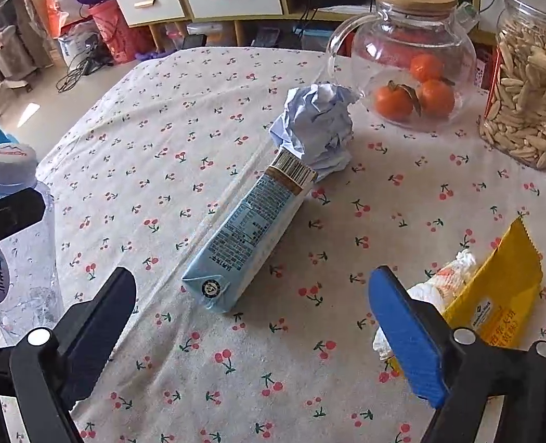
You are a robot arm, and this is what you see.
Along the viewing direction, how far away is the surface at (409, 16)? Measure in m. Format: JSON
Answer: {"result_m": 0.219}
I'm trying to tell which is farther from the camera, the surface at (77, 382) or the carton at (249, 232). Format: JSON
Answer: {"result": "carton at (249, 232)"}
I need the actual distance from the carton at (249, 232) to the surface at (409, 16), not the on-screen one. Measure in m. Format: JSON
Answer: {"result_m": 0.228}
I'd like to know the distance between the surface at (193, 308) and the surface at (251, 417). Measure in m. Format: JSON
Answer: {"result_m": 0.093}
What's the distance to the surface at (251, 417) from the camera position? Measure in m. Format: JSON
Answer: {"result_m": 0.182}
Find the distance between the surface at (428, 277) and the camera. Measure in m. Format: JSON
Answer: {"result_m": 0.212}
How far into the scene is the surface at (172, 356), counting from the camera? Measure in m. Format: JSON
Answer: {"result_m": 0.213}
